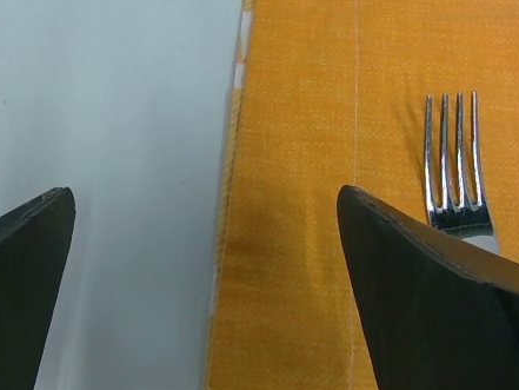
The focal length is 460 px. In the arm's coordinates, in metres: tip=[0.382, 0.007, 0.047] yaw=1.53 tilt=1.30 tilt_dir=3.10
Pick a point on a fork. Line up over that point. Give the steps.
Fork: pixel (461, 216)
Spot straight below the gripper: (203, 223)
Error right in the image: about 0.099 m
Error up in the image: about 0.003 m
Image right, in the arm's axes = (cos(yaw), sin(yaw)) = (cos(1.53), sin(1.53)) = (0.041, 0.999)
Image up, in the arm's axes = (-sin(yaw), cos(yaw)) = (-0.999, 0.041)
Move = error right * image right + error up * image up = 0.099 * (0.041, 0.999) + 0.003 * (-0.999, 0.041) = (0.001, 0.099) m
Target = tip + move = (0.382, 0.007) + (0.001, 0.099) = (0.383, 0.106) m
Distance to move = sqrt(0.001^2 + 0.099^2) = 0.099 m
Already lined up (within 0.02 m)? 0.099 >= 0.02, so no
